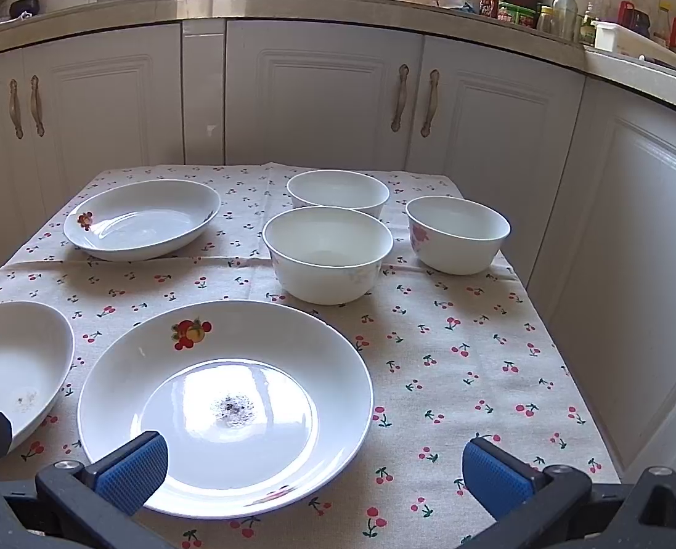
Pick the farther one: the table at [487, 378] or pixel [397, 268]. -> Pixel [397, 268]
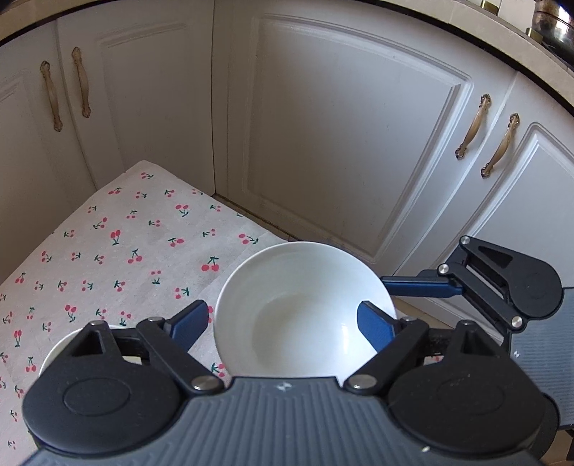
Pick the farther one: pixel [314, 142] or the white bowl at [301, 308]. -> Pixel [314, 142]
